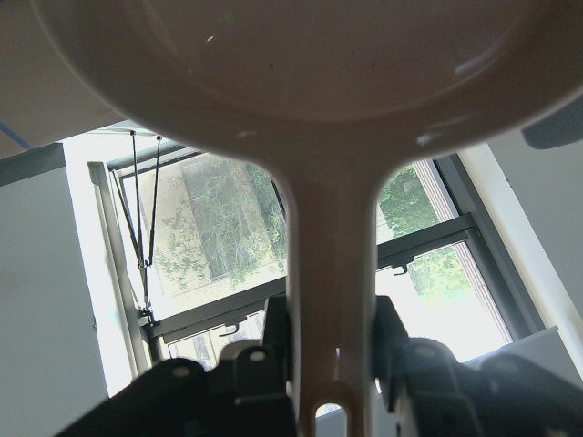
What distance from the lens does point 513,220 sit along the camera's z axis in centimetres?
186.8

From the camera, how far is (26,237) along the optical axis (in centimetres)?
161.4

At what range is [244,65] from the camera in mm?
187

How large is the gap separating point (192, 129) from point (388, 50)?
0.088 m

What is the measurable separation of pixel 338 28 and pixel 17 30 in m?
0.423

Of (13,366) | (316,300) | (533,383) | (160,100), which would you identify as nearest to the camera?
(533,383)

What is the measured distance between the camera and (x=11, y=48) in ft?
1.518

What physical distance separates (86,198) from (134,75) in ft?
6.223

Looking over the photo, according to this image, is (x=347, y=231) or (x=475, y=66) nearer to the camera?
(x=347, y=231)

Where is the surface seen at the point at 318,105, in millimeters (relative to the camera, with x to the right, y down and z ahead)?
(8, -49, 185)

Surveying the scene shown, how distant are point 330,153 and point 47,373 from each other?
1.666 m

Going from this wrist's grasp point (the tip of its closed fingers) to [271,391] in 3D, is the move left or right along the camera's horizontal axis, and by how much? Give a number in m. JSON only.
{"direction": "left", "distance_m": 0.017}

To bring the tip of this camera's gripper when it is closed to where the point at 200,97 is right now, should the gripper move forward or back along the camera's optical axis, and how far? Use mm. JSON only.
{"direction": "forward", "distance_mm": 25}

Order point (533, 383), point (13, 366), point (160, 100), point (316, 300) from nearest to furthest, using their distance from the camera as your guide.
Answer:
point (533, 383) → point (316, 300) → point (160, 100) → point (13, 366)

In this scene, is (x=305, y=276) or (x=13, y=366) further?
(x=13, y=366)

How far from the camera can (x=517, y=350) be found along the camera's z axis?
1437 mm

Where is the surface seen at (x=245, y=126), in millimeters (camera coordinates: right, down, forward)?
(-22, -37, 173)

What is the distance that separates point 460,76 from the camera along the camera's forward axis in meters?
0.176

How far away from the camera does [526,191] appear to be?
5.764 feet

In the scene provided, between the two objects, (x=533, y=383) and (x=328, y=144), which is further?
(x=328, y=144)

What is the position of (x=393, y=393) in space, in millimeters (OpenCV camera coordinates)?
(26, 49, 117)

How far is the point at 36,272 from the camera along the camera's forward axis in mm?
1571

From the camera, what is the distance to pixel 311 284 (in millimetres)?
146

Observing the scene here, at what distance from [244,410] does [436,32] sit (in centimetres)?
16.4

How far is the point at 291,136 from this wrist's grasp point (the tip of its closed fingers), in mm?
72

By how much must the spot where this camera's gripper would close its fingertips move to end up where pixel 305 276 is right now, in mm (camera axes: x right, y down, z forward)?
(-9, -18, -12)

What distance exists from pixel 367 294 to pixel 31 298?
1.733m
